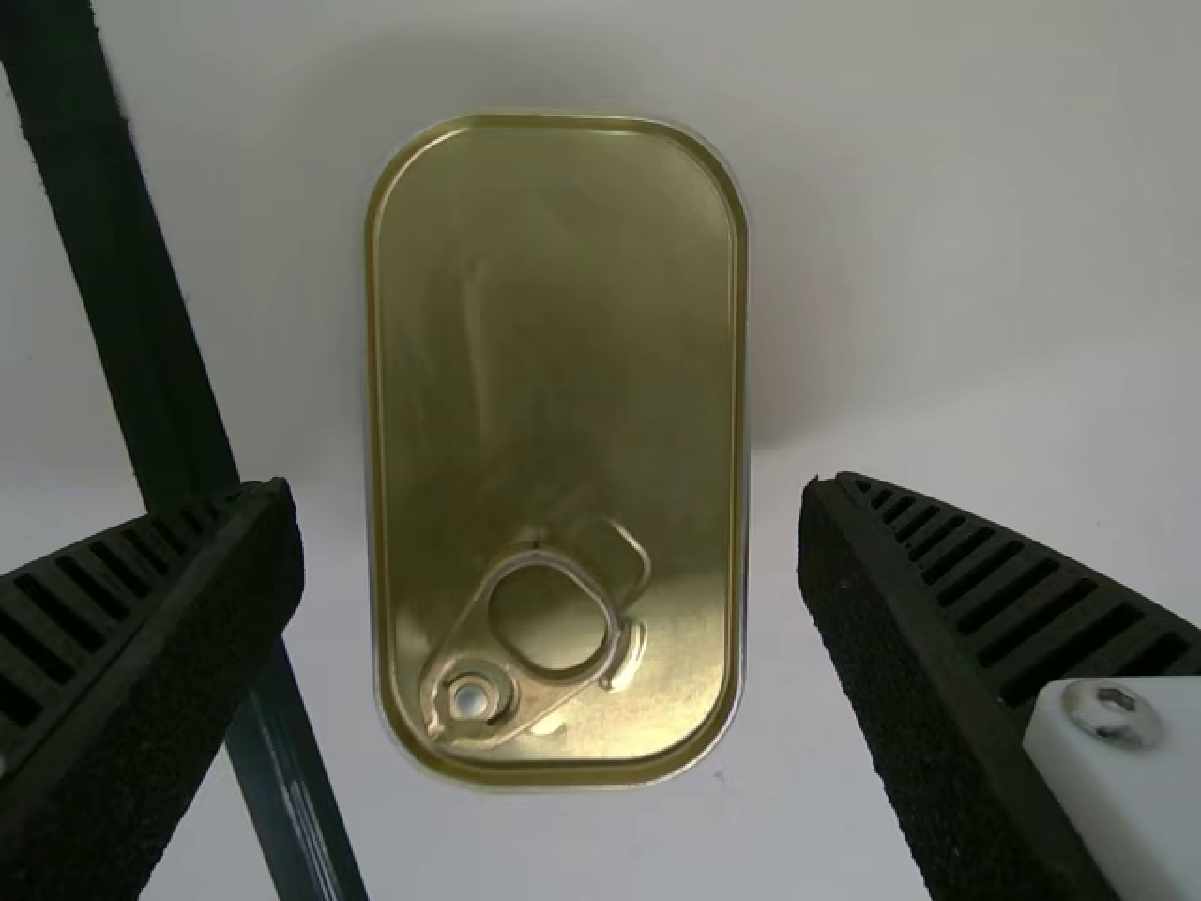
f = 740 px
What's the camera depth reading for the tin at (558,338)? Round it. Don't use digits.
Four inches.
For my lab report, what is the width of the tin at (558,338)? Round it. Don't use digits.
Two inches.
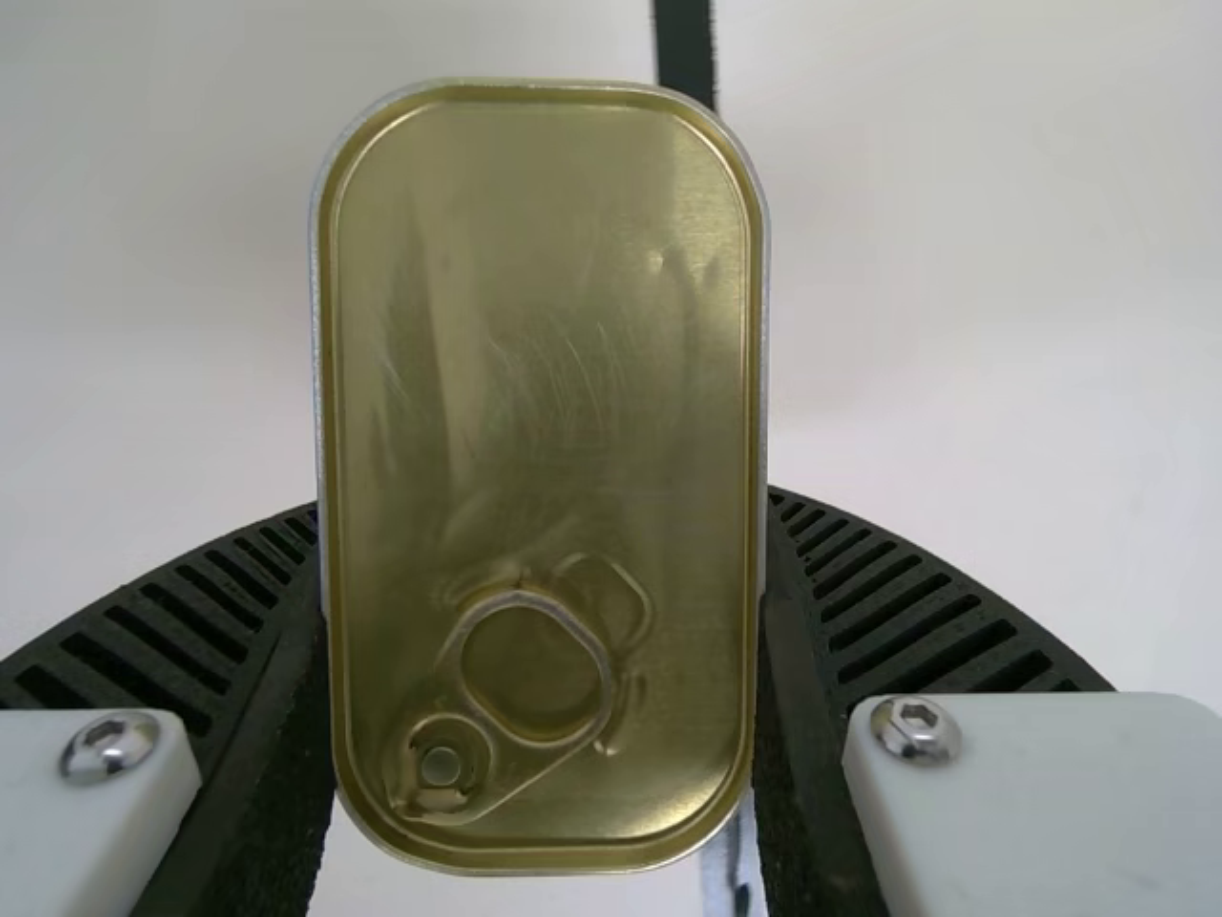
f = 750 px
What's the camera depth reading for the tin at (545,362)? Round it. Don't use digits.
Three inches.
